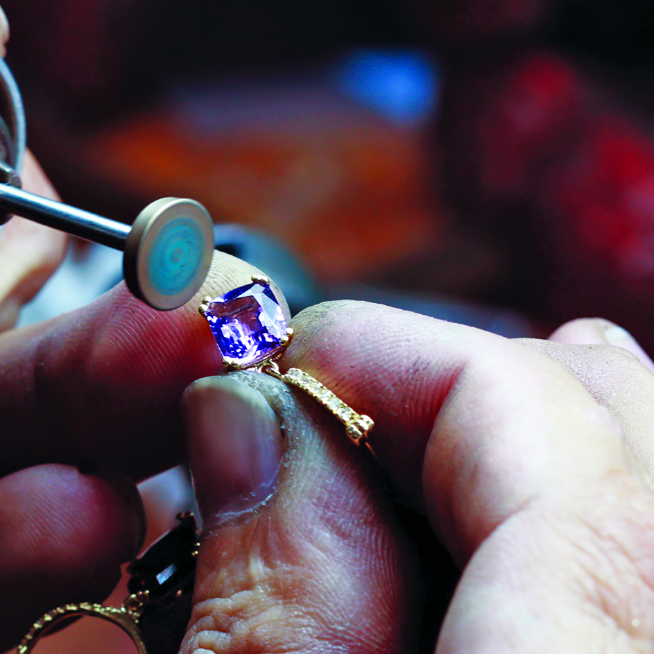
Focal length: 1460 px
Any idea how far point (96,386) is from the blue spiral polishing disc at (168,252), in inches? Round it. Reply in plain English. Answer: The real-world distance between point (96,386) and the blue spiral polishing disc at (168,252) is approximately 2 in.
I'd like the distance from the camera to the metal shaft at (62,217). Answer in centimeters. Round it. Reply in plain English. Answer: From the lens, the metal shaft at (62,217) is about 16 cm away.
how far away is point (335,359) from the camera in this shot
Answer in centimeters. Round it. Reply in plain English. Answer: In camera coordinates, point (335,359) has a depth of 16 cm.
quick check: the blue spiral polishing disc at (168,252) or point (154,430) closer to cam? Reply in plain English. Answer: In the comparison between the blue spiral polishing disc at (168,252) and point (154,430), the closer to the camera is the blue spiral polishing disc at (168,252).
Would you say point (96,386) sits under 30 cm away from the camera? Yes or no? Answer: yes
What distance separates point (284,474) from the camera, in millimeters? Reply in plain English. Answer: From where the picture was taken, point (284,474) is about 154 mm away.
